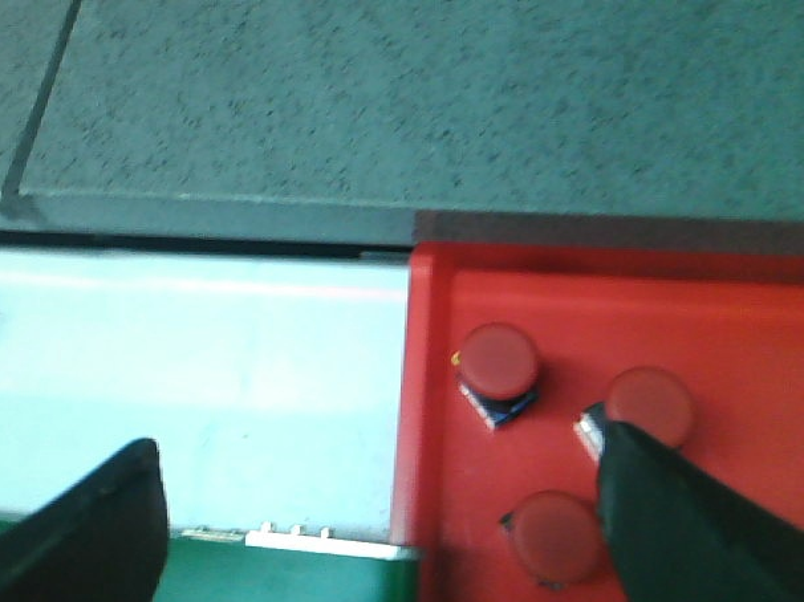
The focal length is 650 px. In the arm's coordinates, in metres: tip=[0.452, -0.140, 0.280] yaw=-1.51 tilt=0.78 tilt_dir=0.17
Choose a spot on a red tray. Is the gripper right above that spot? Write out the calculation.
Red tray: pixel (717, 318)
Spot straight below the gripper: (440, 554)
Error right in the image ≈ 0.163 m
Error up in the image ≈ 0.123 m
Image right, in the arm's axes = (cos(yaw), sin(yaw)) = (cos(-1.51), sin(-1.51)) = (0.061, -0.998)
Image up, in the arm's axes = (-sin(yaw), cos(yaw)) = (0.998, 0.061)
Move = error right · image right + error up · image up = 0.163 · (0.061, -0.998) + 0.123 · (0.998, 0.061) = (0.133, -0.155) m
New position = tip + move = (0.452, -0.140) + (0.133, -0.155) = (0.585, -0.295) m
Distance to move = √(0.133² + (-0.155)²) = 0.204 m
Lined up (within 0.02 m)? 0.204 ≥ 0.02, so no
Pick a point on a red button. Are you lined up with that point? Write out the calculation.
Red button: pixel (499, 357)
Spot straight below the gripper: (440, 554)
Error right in the image ≈ 0.035 m
Error up in the image ≈ 0.082 m
Image right, in the arm's axes = (cos(yaw), sin(yaw)) = (cos(-1.51), sin(-1.51)) = (0.061, -0.998)
Image up, in the arm's axes = (-sin(yaw), cos(yaw)) = (0.998, 0.061)
Move = error right · image right + error up · image up = 0.035 · (0.061, -0.998) + 0.082 · (0.998, 0.061) = (0.084, -0.030) m
New position = tip + move = (0.452, -0.140) + (0.084, -0.030) = (0.536, -0.170) m
Distance to move = √(0.084² + (-0.030)²) = 0.089 m
Lined up (within 0.02 m)? 0.089 ≥ 0.02, so no
